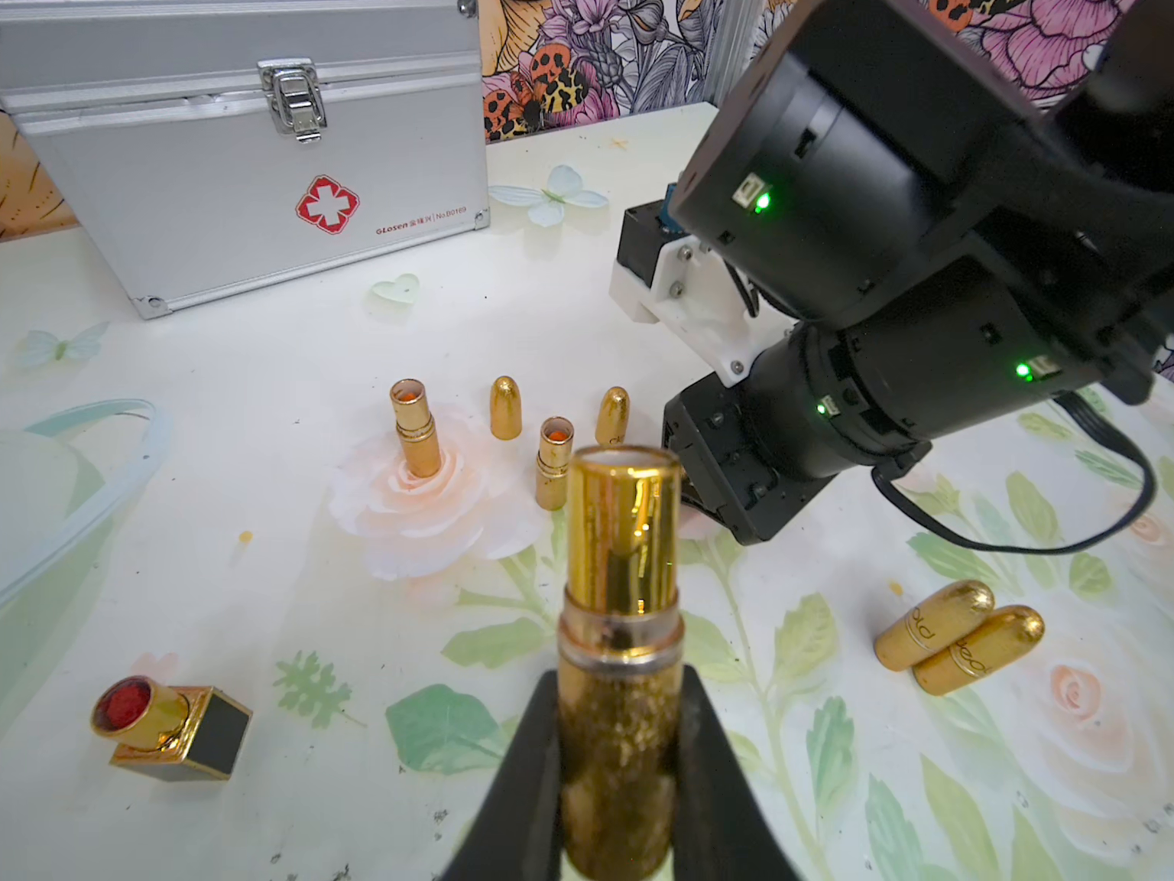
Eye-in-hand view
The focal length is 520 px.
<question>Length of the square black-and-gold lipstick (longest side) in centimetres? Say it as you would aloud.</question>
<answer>Six centimetres.</answer>
